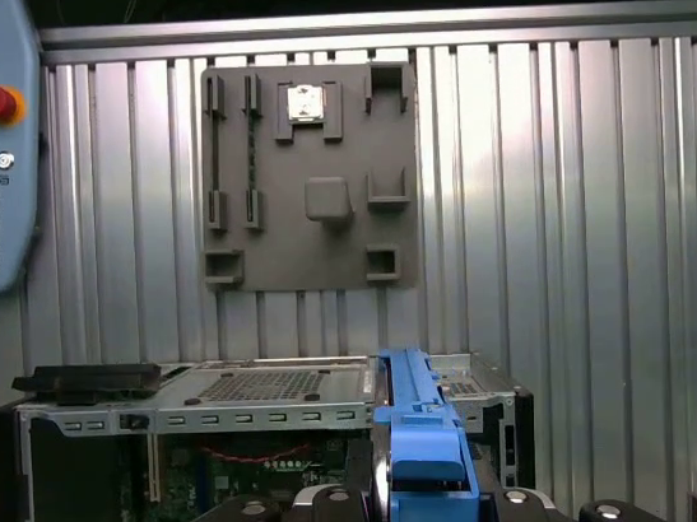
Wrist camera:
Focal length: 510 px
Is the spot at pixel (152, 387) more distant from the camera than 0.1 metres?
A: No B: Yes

B

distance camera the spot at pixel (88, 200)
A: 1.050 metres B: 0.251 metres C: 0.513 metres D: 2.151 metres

C

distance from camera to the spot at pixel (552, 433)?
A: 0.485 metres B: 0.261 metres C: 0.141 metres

A

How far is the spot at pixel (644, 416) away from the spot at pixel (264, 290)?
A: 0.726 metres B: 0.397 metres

B

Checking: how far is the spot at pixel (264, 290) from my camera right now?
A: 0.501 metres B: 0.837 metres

A

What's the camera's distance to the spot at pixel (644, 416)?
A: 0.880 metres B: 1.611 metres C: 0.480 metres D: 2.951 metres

C

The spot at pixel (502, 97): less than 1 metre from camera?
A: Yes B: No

A

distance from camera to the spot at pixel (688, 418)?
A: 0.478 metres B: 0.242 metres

A

